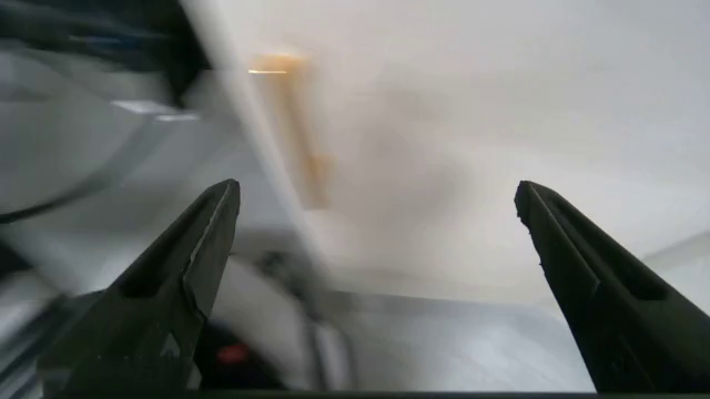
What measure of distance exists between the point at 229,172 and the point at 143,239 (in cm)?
27.0

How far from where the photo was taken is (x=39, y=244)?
0.719m

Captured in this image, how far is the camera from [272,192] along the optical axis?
0.875 m

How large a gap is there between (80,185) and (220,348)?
0.446 m

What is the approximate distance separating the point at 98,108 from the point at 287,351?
55.4cm

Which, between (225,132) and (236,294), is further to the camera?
(225,132)

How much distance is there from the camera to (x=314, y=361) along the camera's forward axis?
20.77 inches

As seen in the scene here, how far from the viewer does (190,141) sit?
34.13 inches

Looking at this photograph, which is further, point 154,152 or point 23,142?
point 154,152

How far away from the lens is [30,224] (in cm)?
68.0

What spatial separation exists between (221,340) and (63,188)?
0.438 m

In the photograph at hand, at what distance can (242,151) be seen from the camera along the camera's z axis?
0.937 m

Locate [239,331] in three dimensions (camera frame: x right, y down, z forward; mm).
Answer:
(-179, 209, 571)

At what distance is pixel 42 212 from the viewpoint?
2.247 ft

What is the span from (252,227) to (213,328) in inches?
12.81

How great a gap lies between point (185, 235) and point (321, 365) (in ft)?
1.617

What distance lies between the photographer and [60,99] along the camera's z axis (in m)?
0.599

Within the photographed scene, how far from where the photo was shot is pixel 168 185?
880 millimetres

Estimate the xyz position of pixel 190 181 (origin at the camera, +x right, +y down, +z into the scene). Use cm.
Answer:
(-41.8, -4.6, 93.5)

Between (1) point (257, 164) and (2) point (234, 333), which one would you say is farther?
(1) point (257, 164)

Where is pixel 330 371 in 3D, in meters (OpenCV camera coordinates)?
(-0.033, 0.249, 0.523)
